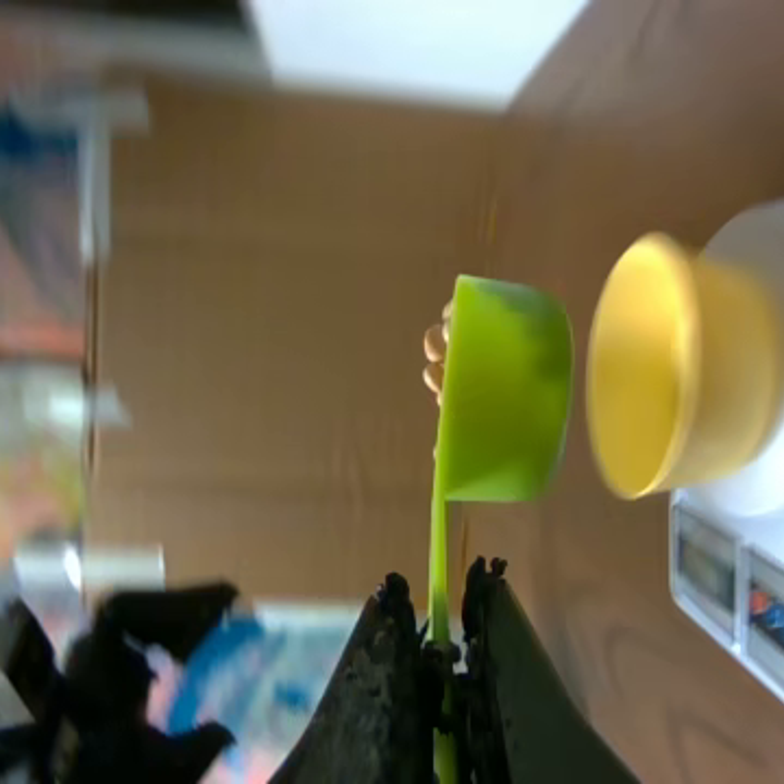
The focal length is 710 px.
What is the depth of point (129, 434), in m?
1.096
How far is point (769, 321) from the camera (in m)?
0.290
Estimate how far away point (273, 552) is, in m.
1.131
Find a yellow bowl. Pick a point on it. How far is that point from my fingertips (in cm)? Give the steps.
Where the fingertips would meet: at (418, 648), depth ≈ 9.5 cm
Yellow bowl: at (691, 356), depth ≈ 27.2 cm
Forward = object depth - fingertip depth = 27.2 - 9.5 = 17.7 cm
Right of the fingertips ≈ 10.5 cm
Down from the fingertips ≈ -4.7 cm
Total distance = sqrt(forward^2 + right^2 + down^2) = sqrt(17.7^2 + 10.5^2 + (-4.7)^2) = 21.1 cm
